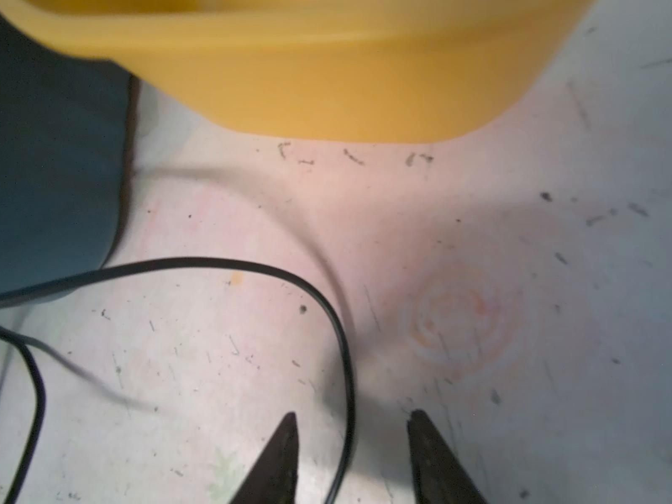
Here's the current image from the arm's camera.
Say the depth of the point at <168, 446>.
~12.5cm.
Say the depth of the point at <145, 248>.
~13.7cm.
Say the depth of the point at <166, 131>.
~14.0cm.
